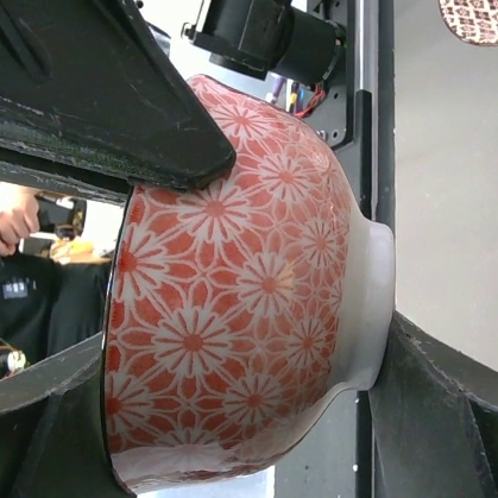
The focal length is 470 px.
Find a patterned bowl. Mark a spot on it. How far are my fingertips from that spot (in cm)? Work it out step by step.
Where the fingertips would meet: pixel (262, 308), depth ≈ 14.9 cm
Patterned bowl: pixel (252, 300), depth ≈ 8.7 cm
Ahead = object depth - fingertip depth = 8.7 - 14.9 = -6.2 cm
Right of the fingertips ≈ 0.0 cm
Down from the fingertips ≈ -1.0 cm
Total distance = √(ahead² + right² + down²) = √((-6.2)² + 0.0² + (-1.0)²) = 6.3 cm
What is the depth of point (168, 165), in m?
0.082
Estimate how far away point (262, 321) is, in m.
0.087
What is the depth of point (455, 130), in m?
0.334
